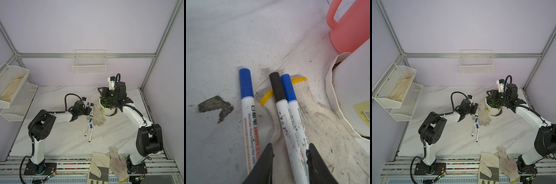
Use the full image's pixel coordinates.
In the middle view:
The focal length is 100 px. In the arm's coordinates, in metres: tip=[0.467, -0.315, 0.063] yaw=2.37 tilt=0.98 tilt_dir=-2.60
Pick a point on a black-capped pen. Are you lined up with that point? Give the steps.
Black-capped pen: pixel (285, 127)
Going straight down, the gripper lands at: (282, 149)
Gap right in the picture ~ 0.000 m
Gap up in the picture ~ 0.021 m
Picture right, in the arm's axes = (cos(yaw), sin(yaw)) = (cos(2.37), sin(2.37)) = (-0.717, 0.697)
Picture up, in the arm's axes = (-sin(yaw), cos(yaw)) = (-0.697, -0.717)
Move = gap right * picture right + gap up * picture up = 0.000 * (-0.717, 0.697) + 0.021 * (-0.697, -0.717) = (-0.015, -0.015) m
Goal = tip + move = (0.467, -0.315) + (-0.015, -0.015) = (0.452, -0.330) m
Distance to move = sqrt((-0.015)**2 + (-0.015)**2) = 0.021 m
Lined up (within 0.02 m)? 0.021 >= 0.02, so no
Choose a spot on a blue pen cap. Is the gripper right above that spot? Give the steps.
Blue pen cap: pixel (245, 83)
Going straight down, the gripper lands at: (282, 149)
Gap right in the picture ~ -0.049 m
Gap up in the picture ~ 0.065 m
Picture right, in the arm's axes = (cos(yaw), sin(yaw)) = (cos(2.37), sin(2.37)) = (-0.717, 0.697)
Picture up, in the arm's axes = (-sin(yaw), cos(yaw)) = (-0.697, -0.717)
Move = gap right * picture right + gap up * picture up = -0.049 * (-0.717, 0.697) + 0.065 * (-0.697, -0.717) = (-0.010, -0.081) m
Goal = tip + move = (0.467, -0.315) + (-0.010, -0.081) = (0.457, -0.396) m
Distance to move = sqrt((-0.010)**2 + (-0.081)**2) = 0.082 m
Lined up (within 0.02 m)? 0.082 >= 0.02, so no
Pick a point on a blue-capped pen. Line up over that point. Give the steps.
Blue-capped pen: pixel (299, 125)
Going straight down, the gripper lands at: (282, 149)
Gap right in the picture ~ 0.017 m
Gap up in the picture ~ 0.023 m
Picture right, in the arm's axes = (cos(yaw), sin(yaw)) = (cos(2.37), sin(2.37)) = (-0.717, 0.697)
Picture up, in the arm's axes = (-sin(yaw), cos(yaw)) = (-0.697, -0.717)
Move = gap right * picture right + gap up * picture up = 0.017 * (-0.717, 0.697) + 0.023 * (-0.697, -0.717) = (-0.028, -0.005) m
Goal = tip + move = (0.467, -0.315) + (-0.028, -0.005) = (0.439, -0.320) m
Distance to move = sqrt((-0.028)**2 + (-0.005)**2) = 0.028 m
Lined up before moving (within 0.02 m)? 0.028 >= 0.02, so no
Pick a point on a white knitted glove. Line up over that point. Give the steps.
White knitted glove: pixel (330, 135)
Going straight down, the gripper lands at: (282, 149)
Gap right in the picture ~ 0.071 m
Gap up in the picture ~ 0.016 m
Picture right, in the arm's axes = (cos(yaw), sin(yaw)) = (cos(2.37), sin(2.37)) = (-0.717, 0.697)
Picture up, in the arm's axes = (-sin(yaw), cos(yaw)) = (-0.697, -0.717)
Move = gap right * picture right + gap up * picture up = 0.071 * (-0.717, 0.697) + 0.016 * (-0.697, -0.717) = (-0.062, 0.038) m
Goal = tip + move = (0.467, -0.315) + (-0.062, 0.038) = (0.405, -0.277) m
Distance to move = sqrt((-0.062)**2 + 0.038**2) = 0.073 m
Lined up before moving (within 0.02 m)? 0.073 >= 0.02, so no
